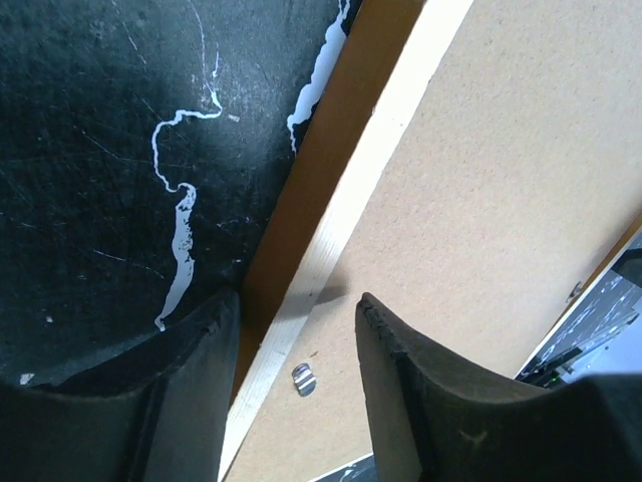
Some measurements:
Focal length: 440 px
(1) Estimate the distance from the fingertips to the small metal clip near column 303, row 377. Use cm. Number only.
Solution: 5.1
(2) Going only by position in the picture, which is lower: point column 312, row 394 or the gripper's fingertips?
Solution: point column 312, row 394
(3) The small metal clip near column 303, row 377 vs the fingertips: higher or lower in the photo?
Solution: lower
